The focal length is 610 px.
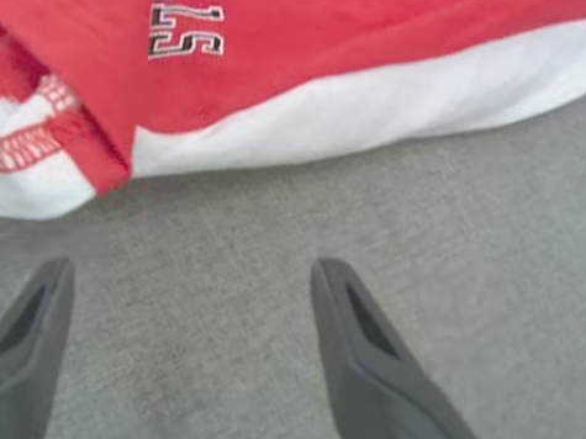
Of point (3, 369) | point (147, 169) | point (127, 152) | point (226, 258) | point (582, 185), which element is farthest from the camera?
point (582, 185)

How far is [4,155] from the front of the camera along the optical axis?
0.101m

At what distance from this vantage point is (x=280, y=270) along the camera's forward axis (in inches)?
6.31

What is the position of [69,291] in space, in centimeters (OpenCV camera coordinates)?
(-3.8, 1.2, 9.8)

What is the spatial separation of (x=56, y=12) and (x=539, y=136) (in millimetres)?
184

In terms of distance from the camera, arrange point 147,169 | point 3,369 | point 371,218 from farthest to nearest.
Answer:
point 371,218 → point 147,169 → point 3,369

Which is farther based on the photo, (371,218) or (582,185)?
(582,185)

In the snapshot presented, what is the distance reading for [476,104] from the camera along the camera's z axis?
203 mm

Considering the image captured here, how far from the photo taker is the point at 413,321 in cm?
18.0

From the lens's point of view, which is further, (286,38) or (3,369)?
(286,38)

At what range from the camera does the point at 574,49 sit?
0.223 meters

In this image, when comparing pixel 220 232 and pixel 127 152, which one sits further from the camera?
pixel 220 232

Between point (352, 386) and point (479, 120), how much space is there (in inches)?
5.91

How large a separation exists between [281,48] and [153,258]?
0.080m

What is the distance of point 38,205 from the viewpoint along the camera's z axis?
0.339 feet

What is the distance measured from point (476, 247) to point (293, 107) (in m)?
0.083

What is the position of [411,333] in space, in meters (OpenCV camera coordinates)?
(0.032, 0.032, 0.178)

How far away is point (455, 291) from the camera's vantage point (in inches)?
7.58

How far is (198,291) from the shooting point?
0.478 ft

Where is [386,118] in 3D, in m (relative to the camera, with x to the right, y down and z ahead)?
(0.026, -0.029, 0.178)

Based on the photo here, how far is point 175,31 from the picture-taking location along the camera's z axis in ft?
0.547

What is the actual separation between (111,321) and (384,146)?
10.4cm

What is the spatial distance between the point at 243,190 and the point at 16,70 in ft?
0.230
